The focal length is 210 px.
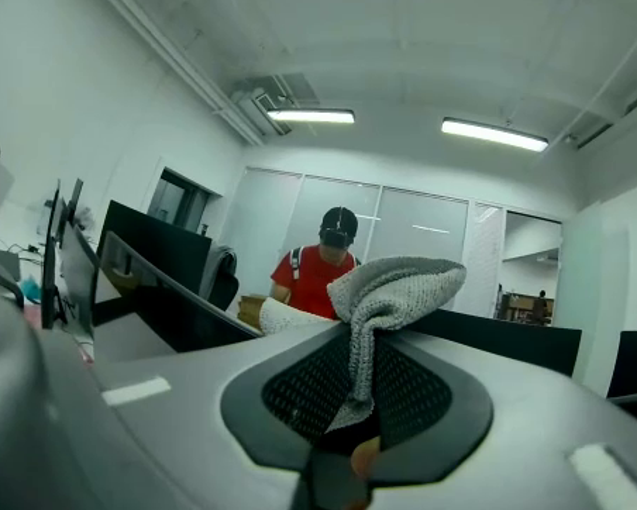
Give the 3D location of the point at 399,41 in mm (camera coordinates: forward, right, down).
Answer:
(1468, 755, -2260)

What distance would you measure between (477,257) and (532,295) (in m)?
0.951

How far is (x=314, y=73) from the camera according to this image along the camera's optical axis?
2386 millimetres

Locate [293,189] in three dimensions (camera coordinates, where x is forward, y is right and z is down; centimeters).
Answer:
(308.0, -38.4, -95.4)

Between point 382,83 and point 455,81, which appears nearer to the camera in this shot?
point 455,81

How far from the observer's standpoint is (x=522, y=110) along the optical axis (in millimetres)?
1534

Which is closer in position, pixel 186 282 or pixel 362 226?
pixel 186 282

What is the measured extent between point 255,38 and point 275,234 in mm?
2674

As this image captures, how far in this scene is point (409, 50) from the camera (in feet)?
4.994

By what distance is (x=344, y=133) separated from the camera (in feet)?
9.413

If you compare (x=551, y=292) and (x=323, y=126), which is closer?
(x=551, y=292)

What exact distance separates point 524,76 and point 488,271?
2.278 meters

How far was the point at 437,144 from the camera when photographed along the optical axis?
234.2cm

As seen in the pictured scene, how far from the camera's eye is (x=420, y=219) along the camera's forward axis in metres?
2.388

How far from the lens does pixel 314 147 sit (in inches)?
119.50

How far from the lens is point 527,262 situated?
188.8 cm

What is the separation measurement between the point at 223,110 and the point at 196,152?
2.449 feet

